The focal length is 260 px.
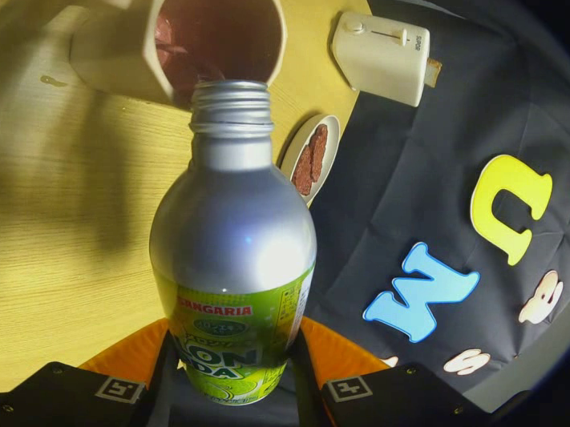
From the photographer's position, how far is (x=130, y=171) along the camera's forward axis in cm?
20.1

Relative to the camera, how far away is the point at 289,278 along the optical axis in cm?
8.4

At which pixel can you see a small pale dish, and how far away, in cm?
(312, 156), 49.5 cm

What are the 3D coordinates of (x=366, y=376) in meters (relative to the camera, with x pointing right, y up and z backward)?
(0.034, -0.068, -0.075)

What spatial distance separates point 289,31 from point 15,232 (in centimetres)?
42.2

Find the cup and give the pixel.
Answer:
[191,35]

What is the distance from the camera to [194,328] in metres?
0.09

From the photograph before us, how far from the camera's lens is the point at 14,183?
108 millimetres

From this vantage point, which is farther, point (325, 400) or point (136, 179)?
point (136, 179)

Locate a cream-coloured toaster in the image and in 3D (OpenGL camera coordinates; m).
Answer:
(382, 58), at (0.179, 0.293, -0.343)

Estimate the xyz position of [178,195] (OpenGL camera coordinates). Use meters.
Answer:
(-0.034, 0.007, -0.079)

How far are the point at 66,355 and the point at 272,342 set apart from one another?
0.976 ft

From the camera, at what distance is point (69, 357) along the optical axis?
7.43 inches

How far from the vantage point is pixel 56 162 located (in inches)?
5.33

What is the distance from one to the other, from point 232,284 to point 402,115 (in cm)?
82.2

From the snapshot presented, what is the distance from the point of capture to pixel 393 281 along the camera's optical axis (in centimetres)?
73.5

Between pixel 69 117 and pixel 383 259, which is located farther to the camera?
pixel 383 259

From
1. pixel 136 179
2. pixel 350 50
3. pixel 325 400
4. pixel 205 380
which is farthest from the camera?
pixel 350 50

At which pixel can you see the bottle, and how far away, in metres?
(232,235), 0.074 metres

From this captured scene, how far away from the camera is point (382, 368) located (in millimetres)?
87

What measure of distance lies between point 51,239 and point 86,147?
9.4cm
